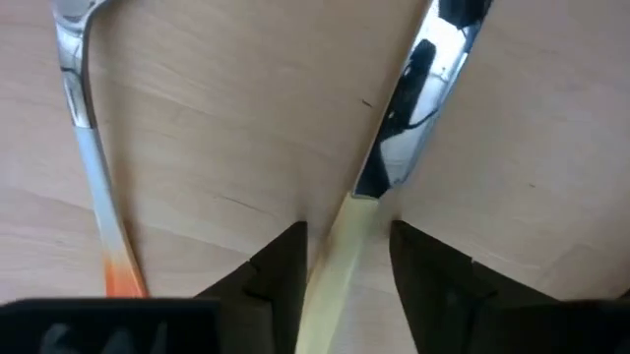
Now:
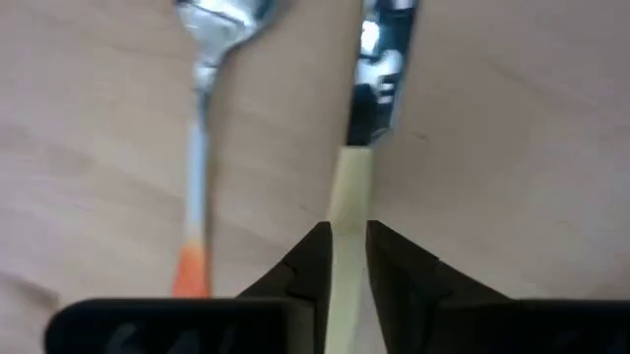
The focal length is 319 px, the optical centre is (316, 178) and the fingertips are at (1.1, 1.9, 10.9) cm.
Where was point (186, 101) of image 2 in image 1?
[58, 86]
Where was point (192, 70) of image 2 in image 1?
[58, 41]
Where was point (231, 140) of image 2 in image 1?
[133, 131]
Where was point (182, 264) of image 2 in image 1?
[108, 275]
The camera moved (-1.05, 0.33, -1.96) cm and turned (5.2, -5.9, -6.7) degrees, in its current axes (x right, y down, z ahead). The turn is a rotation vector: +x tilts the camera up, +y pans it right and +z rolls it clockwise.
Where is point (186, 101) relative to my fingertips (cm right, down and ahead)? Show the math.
In image 1: (58, 86)
Lens distortion: small
Corrected for the turn = (58, 86) rotated by (-5.2, 5.9, 6.7) degrees = (123, 97)
Parallax in x = 123 − 186 = -63 px
Pixels from centre = 123 − 316 = -193 px
Depth = (focal length × move right − pixels from centre × move ahead) / parallax = (319 × (-1.05) − (-193) × (-1.96)) / (-63) = (-334.95 − 378.28) / (-63) = -713.23 / (-63) = 11.3 cm
Right of the camera = (x − centre x) × depth / focal length = (186 − 316) × 11.3 / 319 = -4.6 cm
Down from the camera = (y − centre y) × depth / focal length = (101 − 178) × 11.3 / 319 = -2.7 cm
From the fingertips = (right, down, depth) − fingertips = (-4.6, -2.7, 11.3) − (1.1, 1.9, 10.9) = (-5.7, -4.6, 0.4) cm
Is that point where the fingertips would close? no
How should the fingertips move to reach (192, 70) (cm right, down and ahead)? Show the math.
In image 1: (58, 41)
Lens distortion: small
Corrected for the turn = (58, 41) rotated by (-5.2, 5.9, 6.7) degrees = (130, 58)
Parallax in x = 130 − 192 = -62 px
Pixels from centre = 130 − 316 = -186 px
Depth = (focal length × move right − pixels from centre × move ahead) / parallax = (319 × (-1.05) − (-186) × (-1.96)) / (-62) = (-334.95 − 364.56) / (-62) = -699.51 / (-62) = 11.3 cm
Right of the camera = (x − centre x) × depth / focal length = (192 − 316) × 11.3 / 319 = -4.4 cm
Down from the camera = (y − centre y) × depth / focal length = (70 − 178) × 11.3 / 319 = -3.8 cm
From the fingertips = (right, down, depth) − fingertips = (-4.4, -3.8, 11.3) − (1.1, 1.9, 10.9) = (-5.5, -5.7, 0.4) cm
Is that point where the fingertips would close? no
